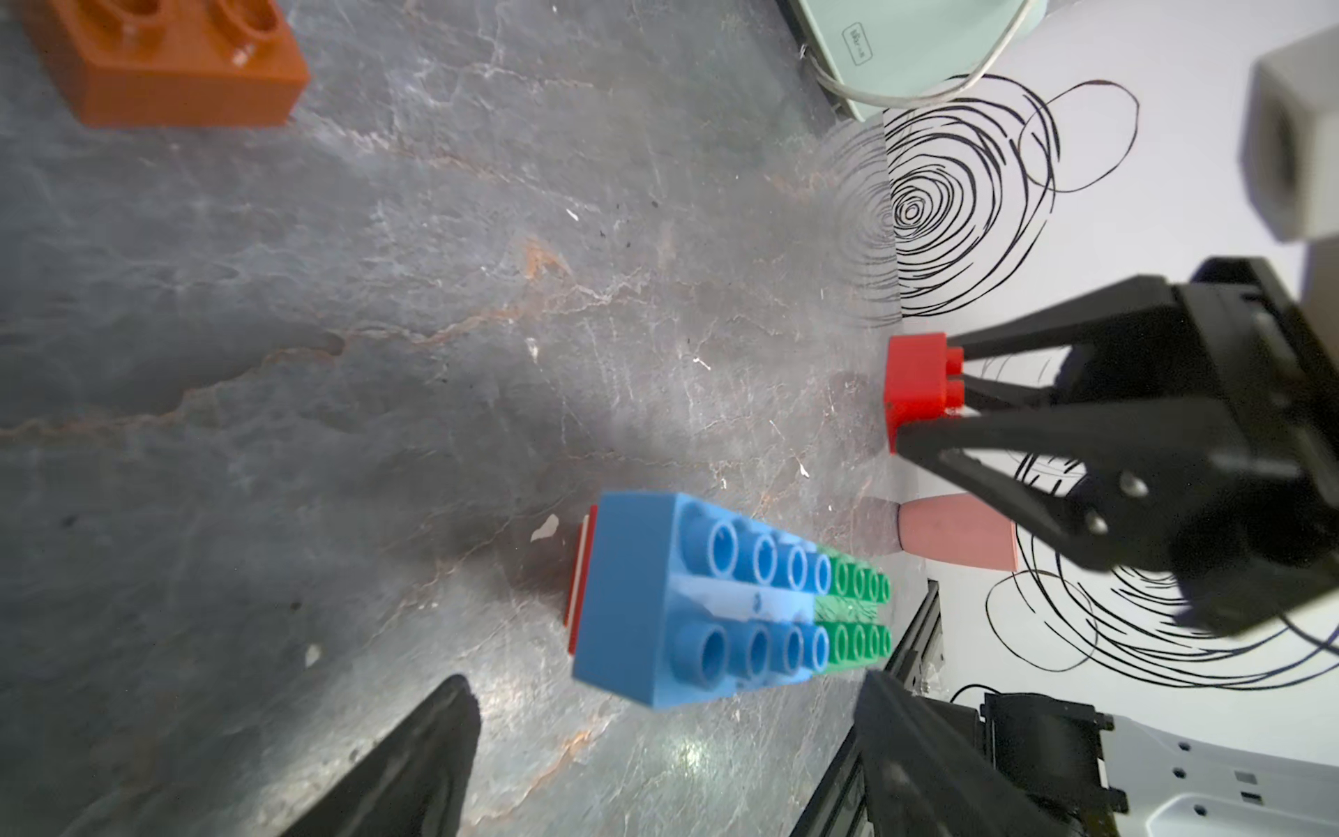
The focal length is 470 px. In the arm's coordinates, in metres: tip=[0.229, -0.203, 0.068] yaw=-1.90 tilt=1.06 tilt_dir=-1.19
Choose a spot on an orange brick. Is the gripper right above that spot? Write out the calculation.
Orange brick: at (146, 62)
Spot straight below the gripper: (488, 636)
Gap right in the picture ~ -0.077 m
Gap up in the picture ~ 0.101 m
Picture right, in the arm's axes = (cos(yaw), sin(yaw)) = (cos(-1.90), sin(-1.90)) = (-0.323, -0.946)
Picture up, in the arm's axes = (-sin(yaw), cos(yaw)) = (0.946, -0.323)
Move = gap right * picture right + gap up * picture up = -0.077 * (-0.323, -0.946) + 0.101 * (0.946, -0.323) = (0.120, 0.040) m
Target = tip + move = (0.229, -0.203) + (0.120, 0.040) = (0.349, -0.163) m
Distance to move = sqrt(0.120**2 + 0.040**2) = 0.126 m
Lined up (within 0.02 m)? 0.126 >= 0.02, so no
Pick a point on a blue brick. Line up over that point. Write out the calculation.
Blue brick: at (704, 585)
Spot straight below the gripper: (488, 636)
Gap right in the picture ~ -0.009 m (measured in the arm's xy plane; from this camera angle, the point appears right of the landing spot)
Gap up in the picture ~ 0.021 m
Picture right, in the arm's axes = (cos(yaw), sin(yaw)) = (cos(-1.90), sin(-1.90)) = (-0.323, -0.946)
Picture up, in the arm's axes = (-sin(yaw), cos(yaw)) = (0.946, -0.323)
Move = gap right * picture right + gap up * picture up = -0.009 * (-0.323, -0.946) + 0.021 * (0.946, -0.323) = (0.023, 0.002) m
Target = tip + move = (0.229, -0.203) + (0.023, 0.002) = (0.252, -0.201) m
Distance to move = sqrt(0.023**2 + 0.002**2) = 0.023 m
Already lined up (within 0.02 m)? 0.023 >= 0.02, so no
